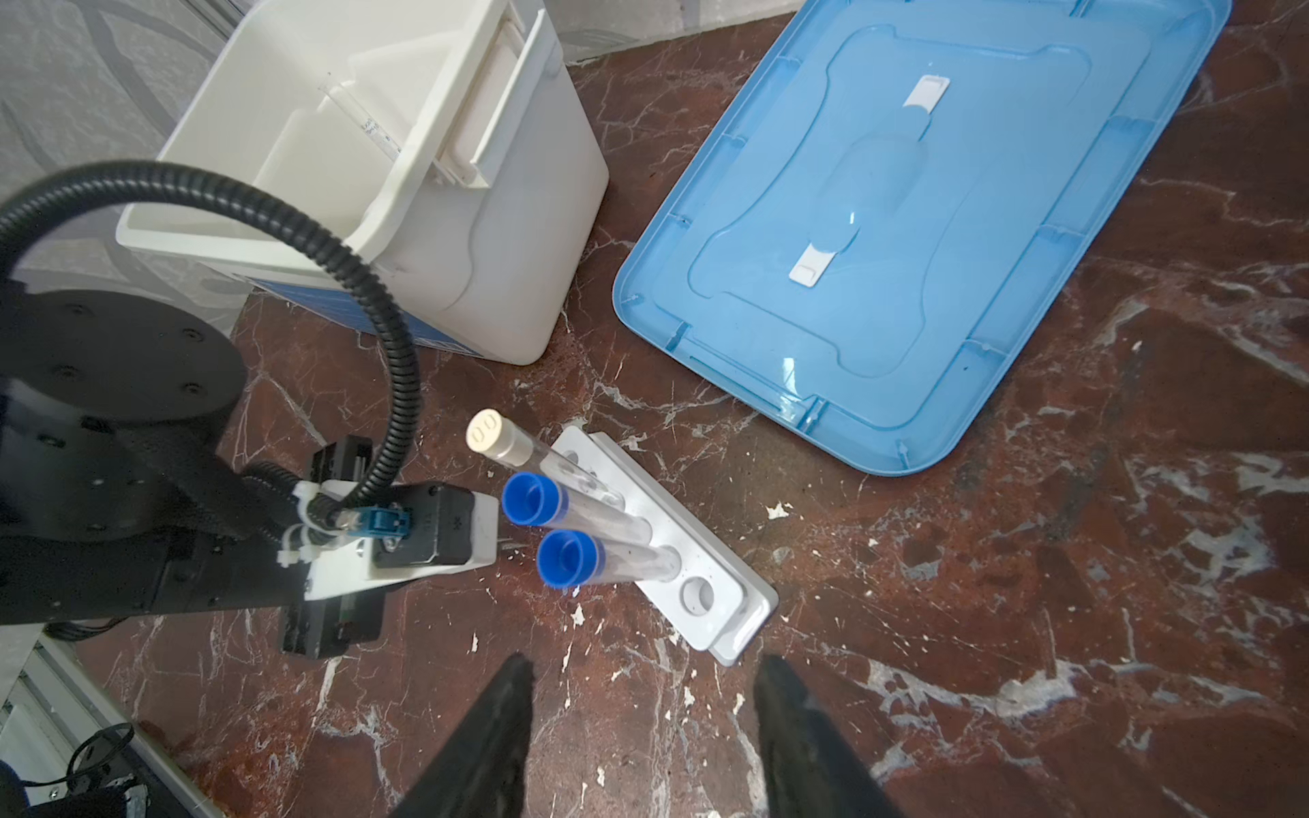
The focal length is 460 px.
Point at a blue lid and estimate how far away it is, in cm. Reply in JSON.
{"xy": [879, 219], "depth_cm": 30.0}
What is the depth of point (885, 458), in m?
0.258
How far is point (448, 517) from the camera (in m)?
0.192
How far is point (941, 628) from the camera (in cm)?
22.9
